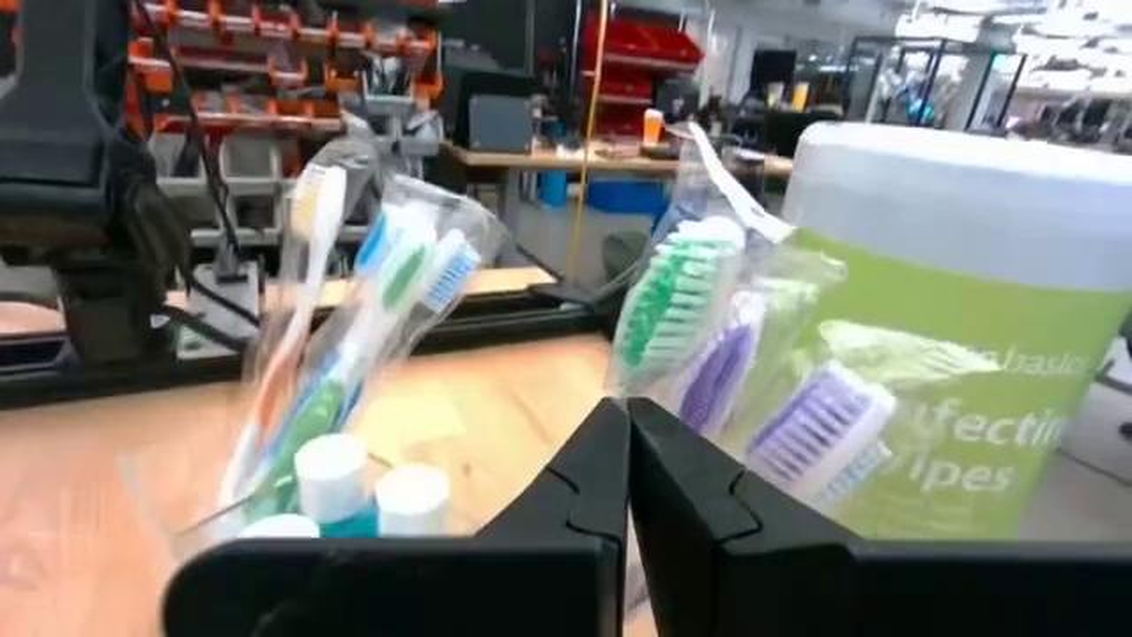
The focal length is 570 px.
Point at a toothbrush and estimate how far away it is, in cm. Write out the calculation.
Position in the image: (690, 275)
Opposite edges: (639, 281), (710, 323)
Apparent size = √((710 - 639)² + (323 - 281)²) = 82 px
Actual size ≈ 1.8 cm
Depth = focal length · actual size / apparent size = 570 · 1.8 / 82 = 12.5 cm
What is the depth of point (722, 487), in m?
0.069
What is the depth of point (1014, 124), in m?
4.766
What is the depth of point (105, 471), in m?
0.306
